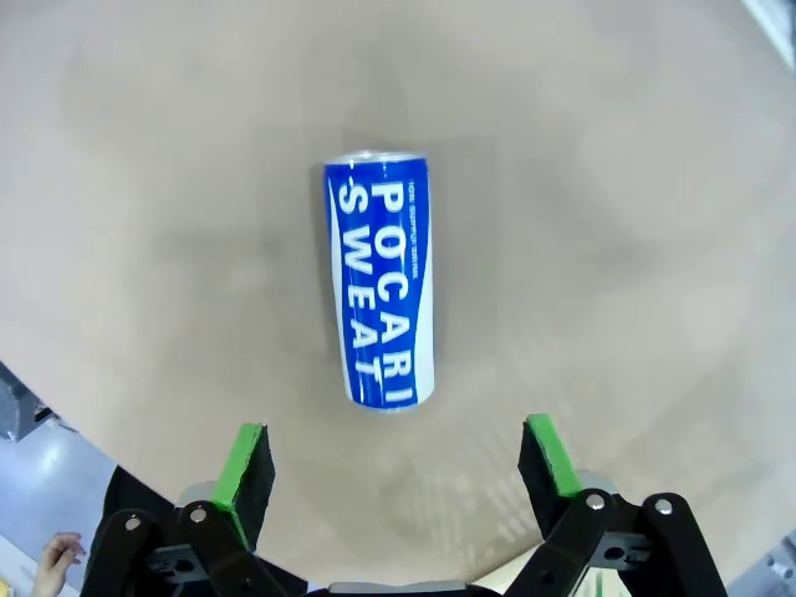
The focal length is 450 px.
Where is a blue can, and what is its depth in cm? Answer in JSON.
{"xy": [377, 192], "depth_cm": 19.3}
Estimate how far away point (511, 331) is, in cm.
27.3
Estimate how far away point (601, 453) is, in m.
0.310
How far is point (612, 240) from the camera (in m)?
0.251
